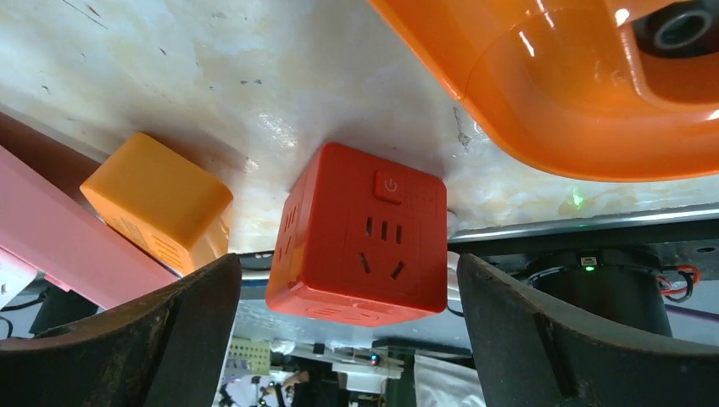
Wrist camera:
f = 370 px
Input: I'd like to know the distance between the orange plastic shell at 551,93 and the red cube socket at 365,236.
1: 16.7 cm 2: 36.4 cm 3: 7.6 cm
Output: 3
Input: Seen from the camera, which is farther off, the red cube socket at 365,236 or the orange plastic shell at 551,93?
1: the orange plastic shell 2: the red cube socket
Output: 2
Input: Say the depth of the surface at 660,272.
1: 19.7 cm 2: 9.7 cm 3: 4.8 cm 4: 39.9 cm
Output: 1
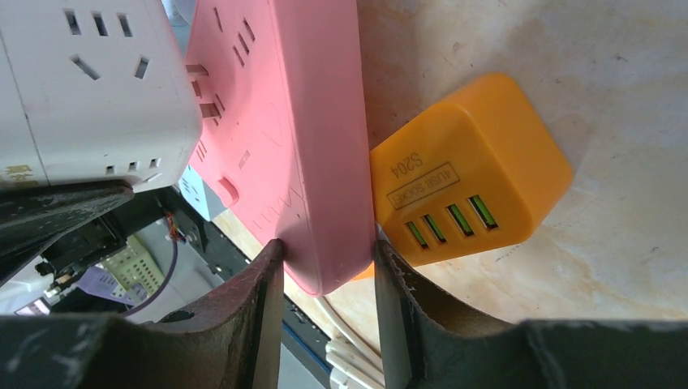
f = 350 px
Input: I'd like to know the distance between the pink strip at 284,138 and the cube at 89,97.
1: 8.6 cm 2: 5.3 cm
Output: 2
Input: Seen from the camera, which is farther off, the surface at 371,285 or the cube at 89,97?
1: the surface at 371,285 2: the cube at 89,97
Output: 1
Input: Say the depth of the pink strip at 284,138.
1: 2.5 cm 2: 11.1 cm 3: 23.1 cm 4: 5.3 cm
Output: 2
